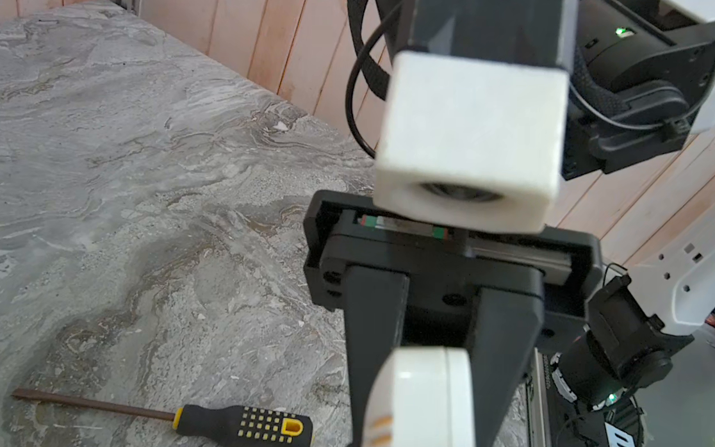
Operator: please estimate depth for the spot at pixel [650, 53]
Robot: approx. 18.2 cm
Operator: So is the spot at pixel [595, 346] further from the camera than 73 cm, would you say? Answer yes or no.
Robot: no
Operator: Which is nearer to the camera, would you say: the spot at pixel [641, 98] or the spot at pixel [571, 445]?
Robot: the spot at pixel [641, 98]
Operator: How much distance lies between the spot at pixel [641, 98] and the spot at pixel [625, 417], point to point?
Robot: approx. 43.0 cm
